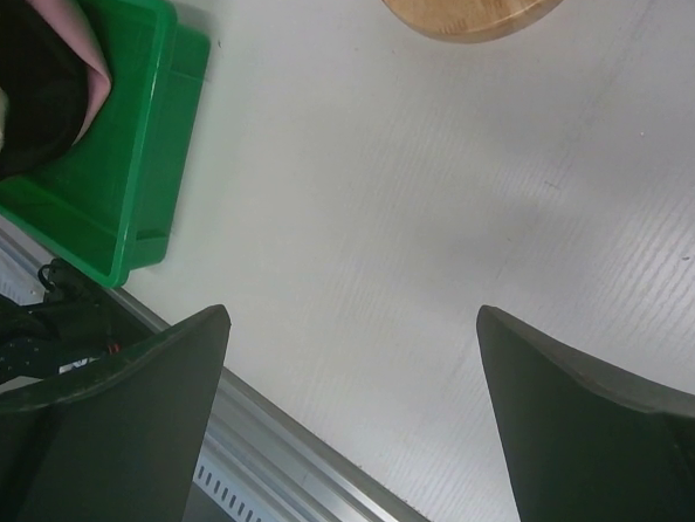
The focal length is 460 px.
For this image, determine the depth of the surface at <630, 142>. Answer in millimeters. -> roughly 264 mm
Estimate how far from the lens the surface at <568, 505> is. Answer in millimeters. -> roughly 87 mm
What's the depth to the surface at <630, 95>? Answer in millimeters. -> roughly 261 mm
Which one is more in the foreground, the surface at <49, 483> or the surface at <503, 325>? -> the surface at <49, 483>
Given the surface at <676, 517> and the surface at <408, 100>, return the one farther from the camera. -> the surface at <408, 100>
